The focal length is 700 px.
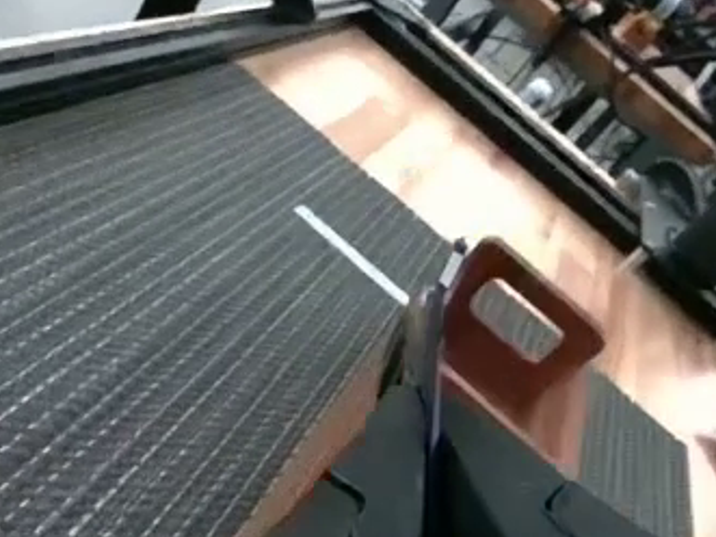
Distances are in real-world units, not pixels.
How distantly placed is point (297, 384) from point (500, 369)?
0.10 m

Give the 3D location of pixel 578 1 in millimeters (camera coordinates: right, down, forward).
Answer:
(494, -596, 1586)

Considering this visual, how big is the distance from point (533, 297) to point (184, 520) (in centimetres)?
17.0

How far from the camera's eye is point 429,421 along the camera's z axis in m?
0.09

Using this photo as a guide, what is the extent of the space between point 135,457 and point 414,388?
0.13 m

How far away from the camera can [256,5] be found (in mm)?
462

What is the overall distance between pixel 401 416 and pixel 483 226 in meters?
0.39

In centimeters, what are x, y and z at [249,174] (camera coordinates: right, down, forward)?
(-5.3, -4.5, 34.7)

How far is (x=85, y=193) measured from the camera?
0.27 m

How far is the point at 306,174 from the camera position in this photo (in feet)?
1.25

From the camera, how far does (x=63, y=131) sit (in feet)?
0.95

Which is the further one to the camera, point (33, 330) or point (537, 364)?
point (537, 364)

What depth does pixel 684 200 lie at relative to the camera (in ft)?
2.42

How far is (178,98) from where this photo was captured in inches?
14.13

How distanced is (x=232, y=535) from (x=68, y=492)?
1.90 inches

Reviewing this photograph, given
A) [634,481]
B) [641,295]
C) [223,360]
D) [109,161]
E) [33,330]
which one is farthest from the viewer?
[641,295]

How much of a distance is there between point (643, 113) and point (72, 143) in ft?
4.82

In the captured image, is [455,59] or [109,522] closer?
[109,522]

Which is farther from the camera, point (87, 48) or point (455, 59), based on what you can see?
point (455, 59)

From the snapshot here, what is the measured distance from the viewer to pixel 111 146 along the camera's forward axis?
0.983 ft

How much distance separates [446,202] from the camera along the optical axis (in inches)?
18.33

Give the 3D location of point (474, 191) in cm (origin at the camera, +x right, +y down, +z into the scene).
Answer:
(8.4, -5.5, 50.6)

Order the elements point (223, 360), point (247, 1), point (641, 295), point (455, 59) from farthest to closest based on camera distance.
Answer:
point (455, 59) > point (641, 295) > point (247, 1) > point (223, 360)
